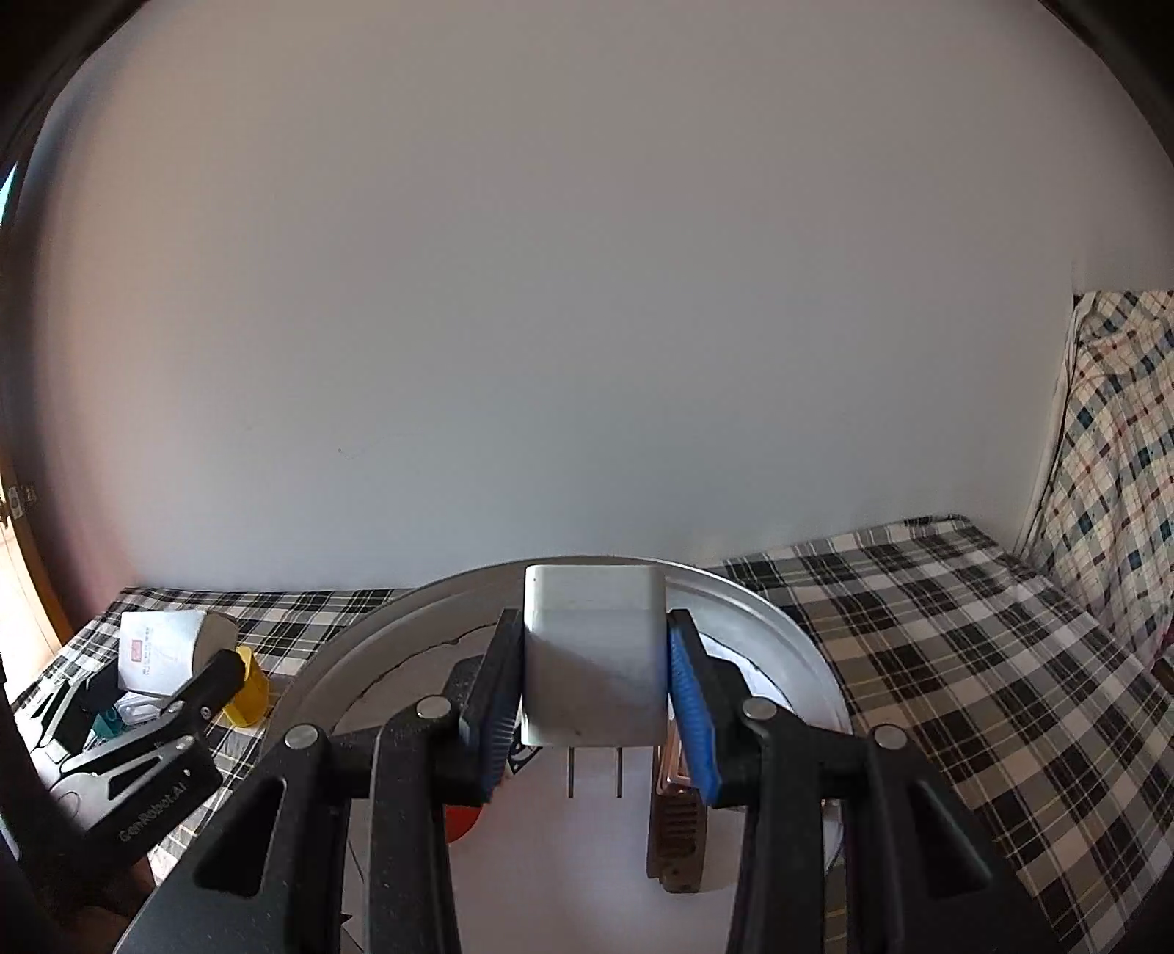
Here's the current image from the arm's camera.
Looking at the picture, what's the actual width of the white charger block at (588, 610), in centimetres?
Probably around 3.4 centimetres.

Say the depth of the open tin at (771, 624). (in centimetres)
21.9 centimetres from the camera.

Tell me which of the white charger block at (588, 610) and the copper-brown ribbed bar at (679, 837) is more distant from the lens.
The copper-brown ribbed bar, I'd say.

